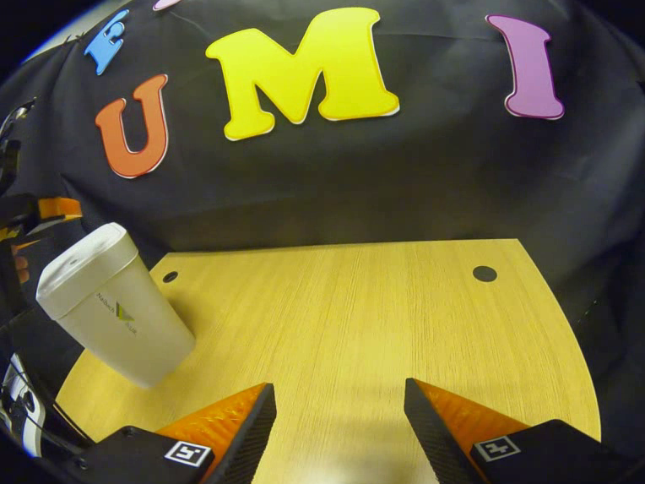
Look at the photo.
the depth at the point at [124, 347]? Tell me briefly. Estimated at 34.9 cm.
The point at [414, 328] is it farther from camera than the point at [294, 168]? no
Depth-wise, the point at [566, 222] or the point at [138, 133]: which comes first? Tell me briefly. Looks like the point at [566, 222].
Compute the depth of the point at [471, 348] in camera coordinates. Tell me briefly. 38.6 cm from the camera.
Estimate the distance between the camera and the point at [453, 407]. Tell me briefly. Maybe 9.4 cm.
